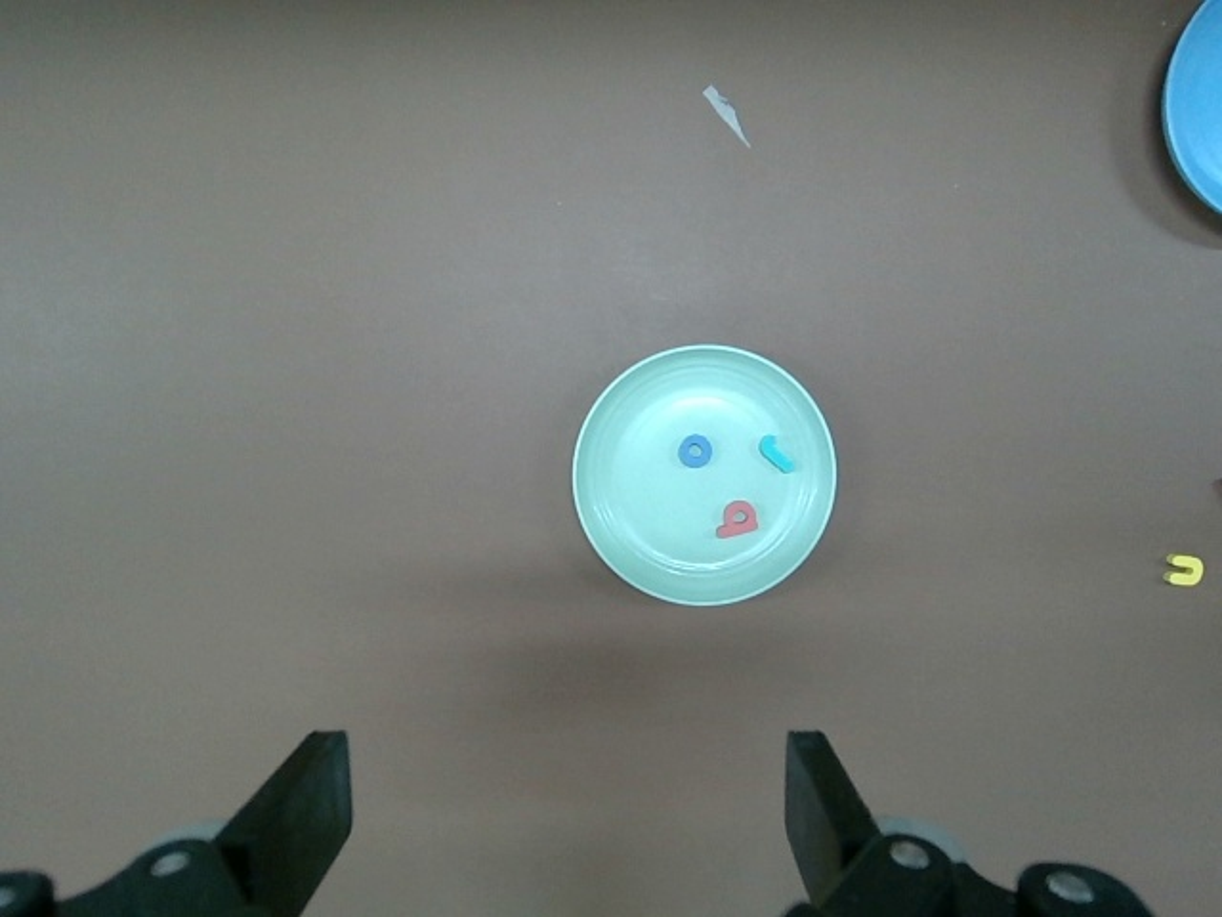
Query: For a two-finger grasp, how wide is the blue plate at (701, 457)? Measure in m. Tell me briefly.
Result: 0.196 m, roughly.
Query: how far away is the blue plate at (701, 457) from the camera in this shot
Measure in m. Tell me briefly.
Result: Close to 0.572 m.
